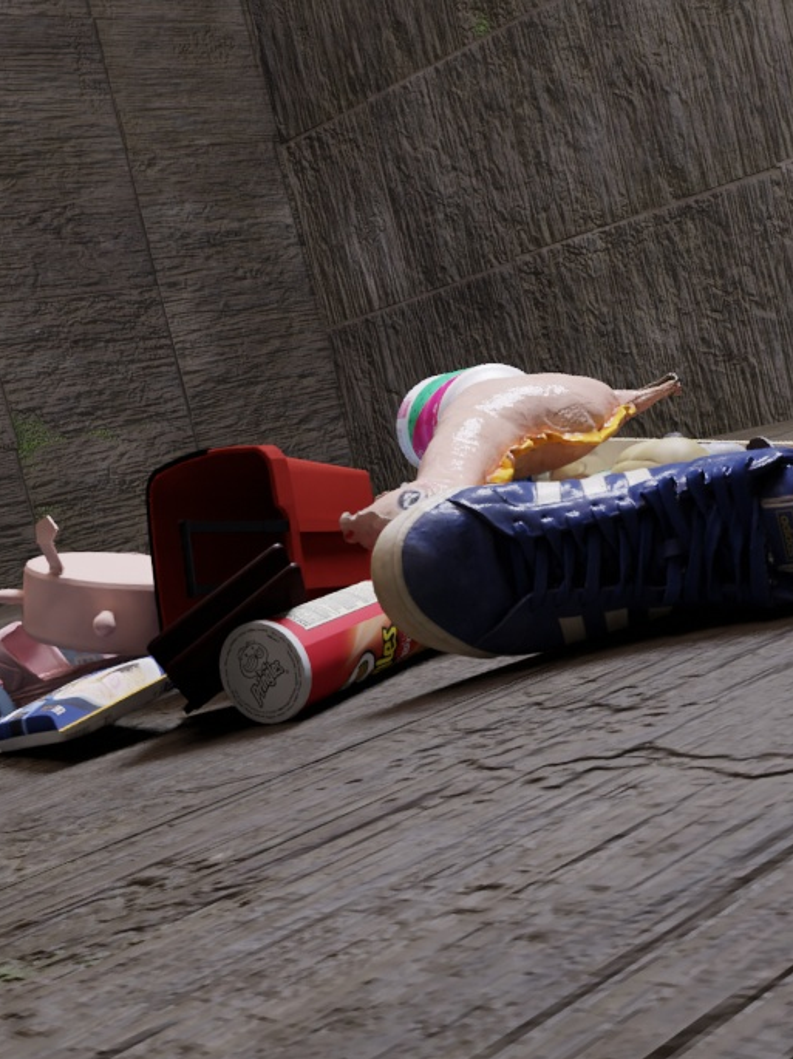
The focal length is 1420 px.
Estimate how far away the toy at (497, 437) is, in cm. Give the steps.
Opposite edges: (340, 518), (675, 377)
Actual size ~ 23.3 cm
Size in the image = sqrt((675 - 340)**2 + (518 - 377)**2) = 363 px
Distance = focal length * actual size / size in the image = 1420 * 23.3 / 363 = 91.1 cm
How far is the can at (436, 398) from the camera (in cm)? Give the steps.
Opposite edges: (406, 459), (513, 366)
Actual size ~ 11.5 cm
Size in the image = sqrt((513 - 406)**2 + (459 - 366)**2) = 142 px
Distance = focal length * actual size / size in the image = 1420 * 11.5 / 142 = 115.0 cm
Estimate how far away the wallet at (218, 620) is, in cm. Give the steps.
Opposite edges: (169, 680), (300, 569)
Actual size ~ 9.1 cm
Size in the image = sqrt((300 - 169)**2 + (680 - 569)**2) = 172 px
Distance = focal length * actual size / size in the image = 1420 * 9.1 / 172 = 75.1 cm
